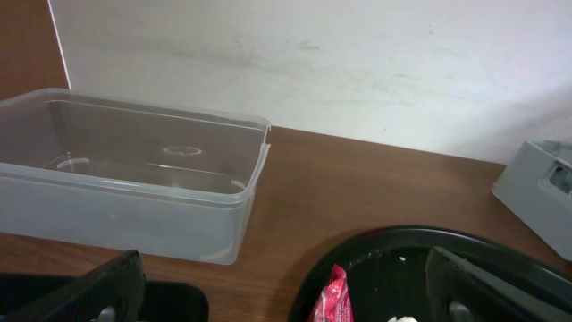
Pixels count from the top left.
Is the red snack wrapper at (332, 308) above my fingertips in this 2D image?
No.
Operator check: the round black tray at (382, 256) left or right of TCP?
Going by the photo, right.
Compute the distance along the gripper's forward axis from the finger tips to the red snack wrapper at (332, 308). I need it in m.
About 0.086 m.
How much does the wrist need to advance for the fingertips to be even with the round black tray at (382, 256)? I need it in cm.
Close to 18.0 cm.
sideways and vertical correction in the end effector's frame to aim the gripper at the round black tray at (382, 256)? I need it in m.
Go 0.109 m right and 0.171 m down.
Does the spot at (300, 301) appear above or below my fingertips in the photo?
The spot at (300, 301) appears below the fingertips in the photo.
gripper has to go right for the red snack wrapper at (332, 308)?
yes
